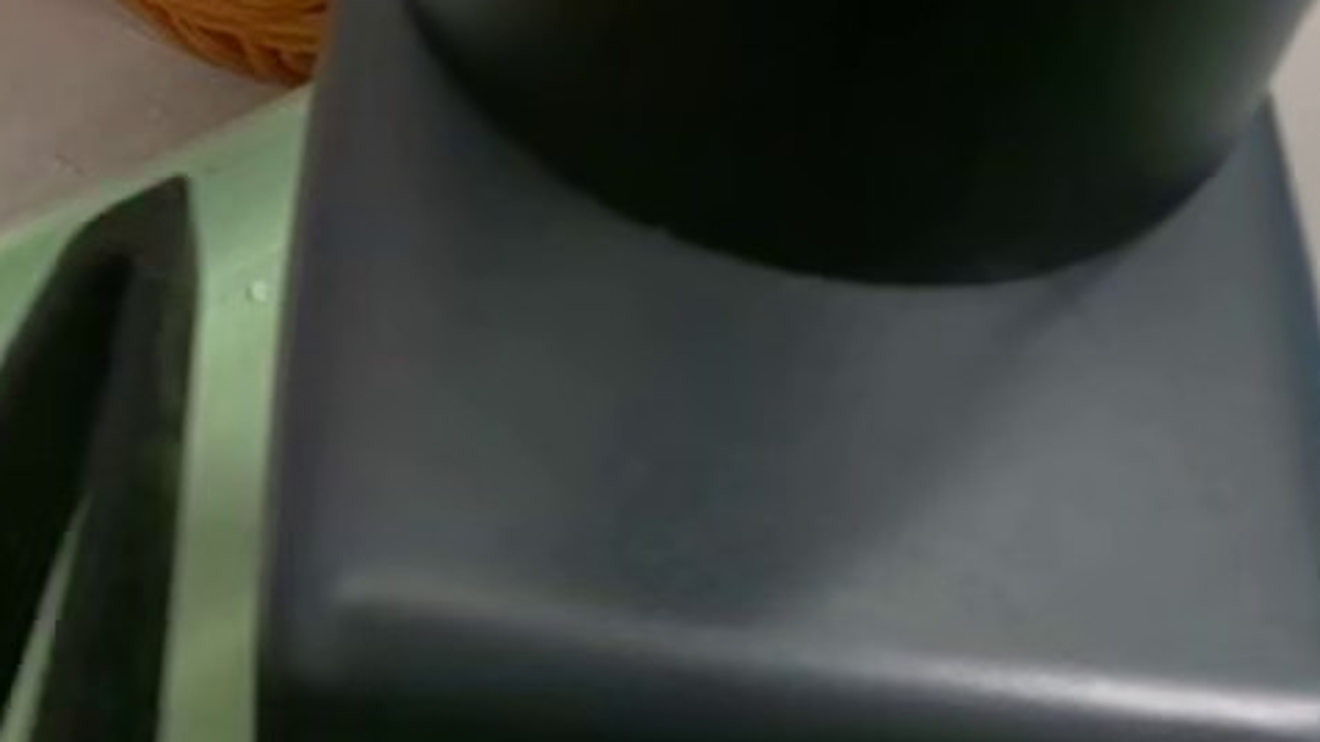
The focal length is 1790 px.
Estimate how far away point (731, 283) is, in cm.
6.3
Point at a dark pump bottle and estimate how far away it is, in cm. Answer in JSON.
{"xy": [834, 693], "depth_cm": 5.5}
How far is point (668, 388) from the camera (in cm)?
6.1
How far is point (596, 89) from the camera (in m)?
0.062
